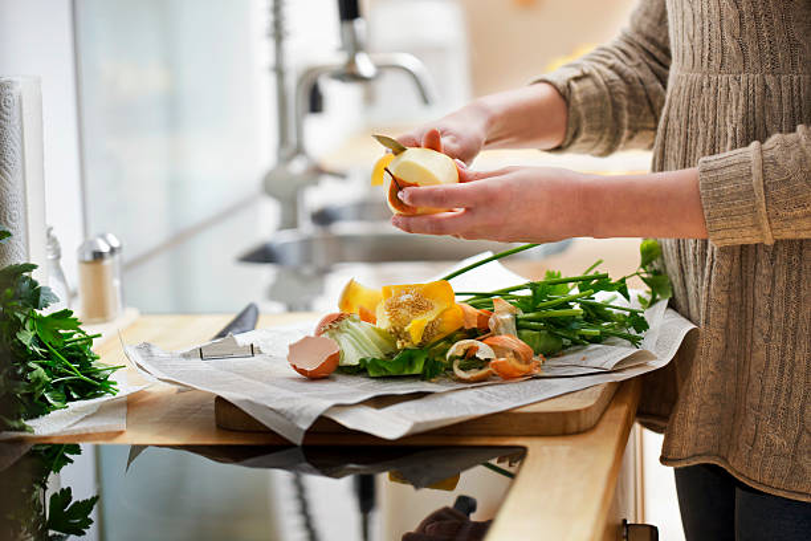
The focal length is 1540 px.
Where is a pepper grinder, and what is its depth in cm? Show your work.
Position in the image: (98, 281)
Edges: (96, 236), (102, 321)
Span in pixels = sqrt((102 - 96)^2 + (321 - 236)^2) = 85 px
True span ≈ 9.7 cm
Distance from the camera = focal length * true span / span in pixels = 1540 * 9.7 / 85 = 175.7 cm
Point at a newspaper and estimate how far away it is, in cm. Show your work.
Position in the image: (423, 402)
Edges: (133, 362), (673, 354)
Span in pixels = sqrt((673 - 133)^2 + (362 - 354)^2) = 540 px
True span ≈ 47.9 cm
Distance from the camera = focal length * true span / span in pixels = 1540 * 47.9 / 540 = 136.6 cm
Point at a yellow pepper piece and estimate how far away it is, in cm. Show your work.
Position in the image: (419, 312)
Edges: (377, 314), (461, 310)
Span in pixels = sqrt((461 - 377)^2 + (314 - 310)^2) = 84 px
True span ≈ 7.8 cm
Distance from the camera = focal length * true span / span in pixels = 1540 * 7.8 / 84 = 143.0 cm
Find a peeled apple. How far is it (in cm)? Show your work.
Position in the image: (414, 175)
Edges: (373, 184), (455, 166)
Span in pixels = sqrt((455 - 373)^2 + (184 - 166)^2) = 84 px
True span ≈ 7.7 cm
Distance from the camera = focal length * true span / span in pixels = 1540 * 7.7 / 84 = 141.2 cm
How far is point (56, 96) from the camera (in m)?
1.998
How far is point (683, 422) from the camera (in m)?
1.469
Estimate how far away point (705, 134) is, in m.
1.492
